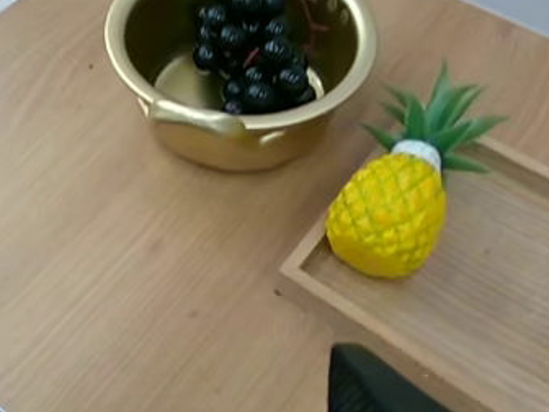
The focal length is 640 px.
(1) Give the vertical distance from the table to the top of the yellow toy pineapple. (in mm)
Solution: Approx. 69 mm.
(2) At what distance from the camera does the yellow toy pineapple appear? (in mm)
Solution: Approx. 318 mm.
